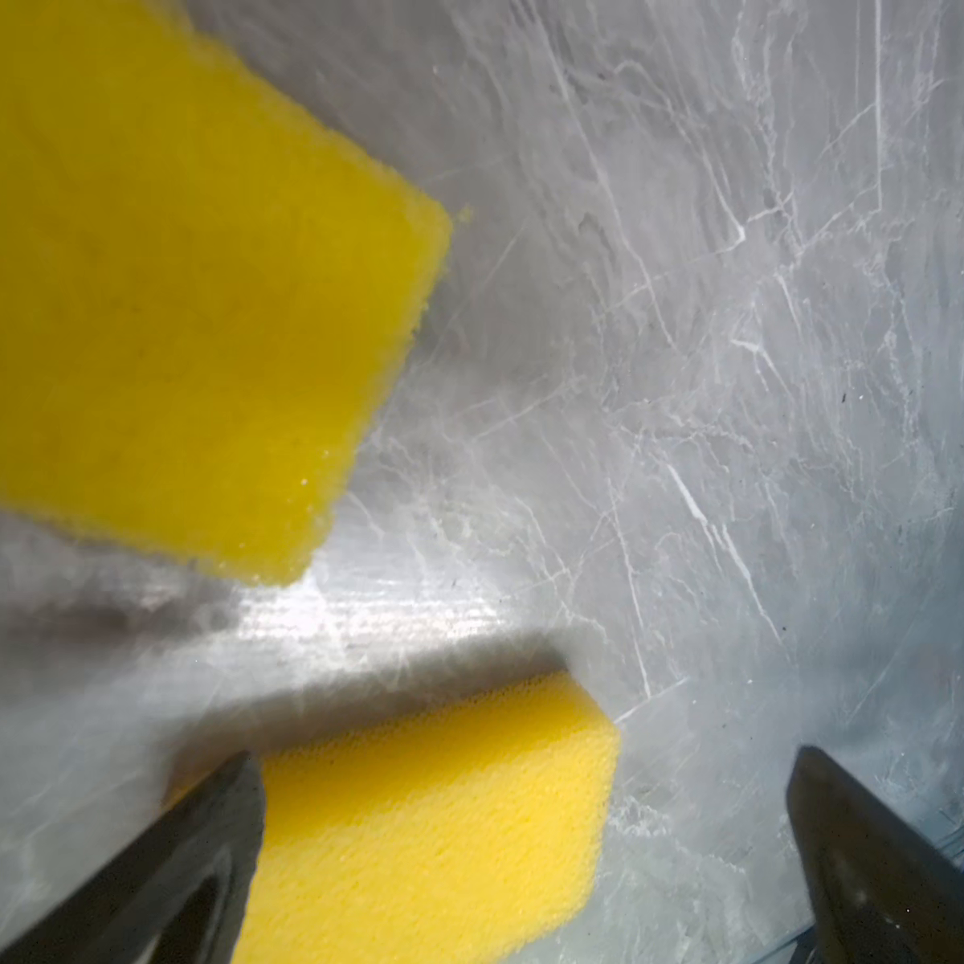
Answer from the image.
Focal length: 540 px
Along the approach direction, how far must the gripper still advance to reach the yellow smooth sponge @ (105, 279) (cm)?
approximately 1.7 cm
From the wrist camera view, how far is the smooth pale sponge @ (431, 831) from the fingertips (cm)?
approximately 5.2 cm
What is the up/down distance the TCP must travel in the tool frame to align with the yellow smooth sponge @ (105, 279) (cm)?
up: 7.7 cm
